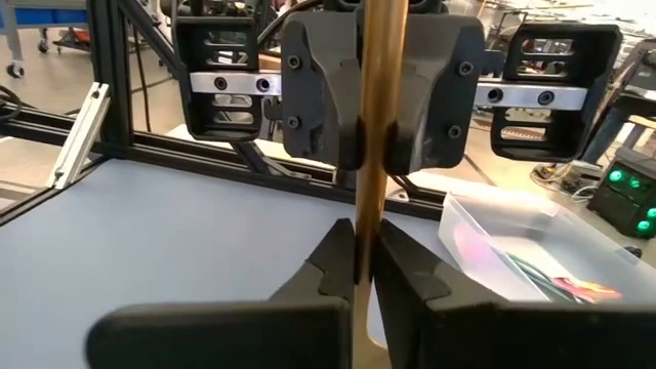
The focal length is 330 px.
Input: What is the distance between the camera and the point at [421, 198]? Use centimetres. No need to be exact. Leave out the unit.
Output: 53
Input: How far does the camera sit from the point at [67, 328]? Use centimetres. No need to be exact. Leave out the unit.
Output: 25
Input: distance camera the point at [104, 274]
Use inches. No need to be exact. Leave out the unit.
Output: 12
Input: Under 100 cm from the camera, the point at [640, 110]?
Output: No
